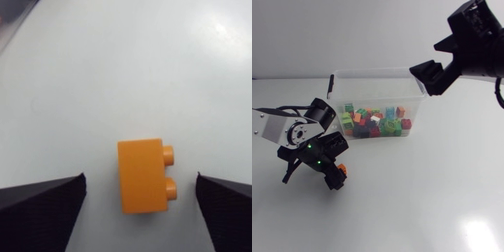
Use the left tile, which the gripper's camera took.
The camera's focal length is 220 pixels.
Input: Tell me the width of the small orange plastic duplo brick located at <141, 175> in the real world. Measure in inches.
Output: Somewhere near 0.8 inches.
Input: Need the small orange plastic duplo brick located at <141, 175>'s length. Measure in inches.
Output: 1.3 inches.
